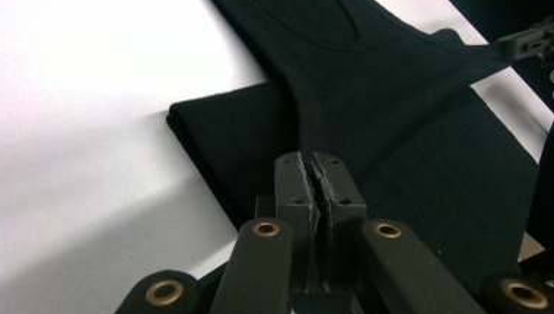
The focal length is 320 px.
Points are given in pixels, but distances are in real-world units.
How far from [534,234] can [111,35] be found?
1666mm

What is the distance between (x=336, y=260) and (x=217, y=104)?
4.52 inches

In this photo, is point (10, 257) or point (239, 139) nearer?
point (10, 257)

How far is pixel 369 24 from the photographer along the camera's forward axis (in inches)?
12.50

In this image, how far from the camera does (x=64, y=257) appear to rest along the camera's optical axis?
0.108m

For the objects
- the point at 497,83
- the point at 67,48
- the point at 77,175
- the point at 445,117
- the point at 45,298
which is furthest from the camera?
the point at 497,83

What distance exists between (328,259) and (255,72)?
0.149 meters

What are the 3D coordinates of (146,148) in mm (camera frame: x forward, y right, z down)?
(142, -58, -4)

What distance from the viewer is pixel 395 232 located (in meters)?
0.072

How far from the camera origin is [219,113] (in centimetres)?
16.7

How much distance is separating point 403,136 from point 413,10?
263 millimetres

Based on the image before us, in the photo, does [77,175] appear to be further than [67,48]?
No

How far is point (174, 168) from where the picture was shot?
143 mm

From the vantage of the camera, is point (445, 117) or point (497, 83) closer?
point (445, 117)

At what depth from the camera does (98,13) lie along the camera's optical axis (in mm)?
166

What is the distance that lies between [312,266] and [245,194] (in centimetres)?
7.0

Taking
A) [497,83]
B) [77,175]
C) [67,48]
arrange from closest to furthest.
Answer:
[77,175], [67,48], [497,83]

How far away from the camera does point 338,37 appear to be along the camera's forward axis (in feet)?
0.910

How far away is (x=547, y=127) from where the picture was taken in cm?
46.5

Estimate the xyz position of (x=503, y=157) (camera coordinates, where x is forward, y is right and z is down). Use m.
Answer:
(0.330, 0.239, 0.000)

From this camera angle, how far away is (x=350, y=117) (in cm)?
22.2

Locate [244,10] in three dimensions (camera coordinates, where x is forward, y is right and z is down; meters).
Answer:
(0.224, -0.023, -0.103)

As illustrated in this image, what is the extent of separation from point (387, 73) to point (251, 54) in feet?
0.447
